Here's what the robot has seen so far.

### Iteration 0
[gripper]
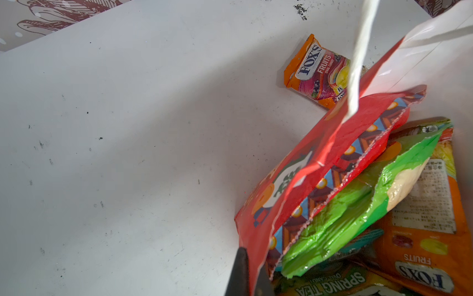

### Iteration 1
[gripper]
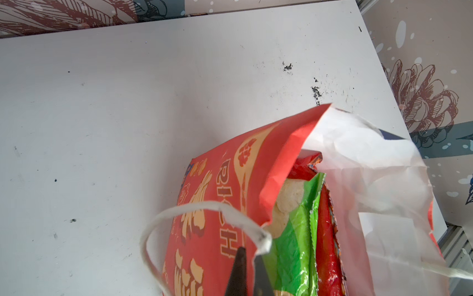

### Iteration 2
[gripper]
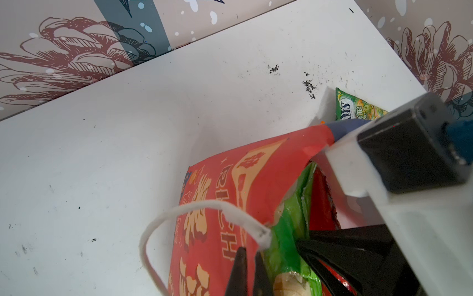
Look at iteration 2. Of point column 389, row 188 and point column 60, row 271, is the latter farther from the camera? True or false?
true
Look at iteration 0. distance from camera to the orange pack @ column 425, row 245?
About 154 mm from the camera.
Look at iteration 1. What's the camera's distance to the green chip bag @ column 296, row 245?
Maybe 167 mm.
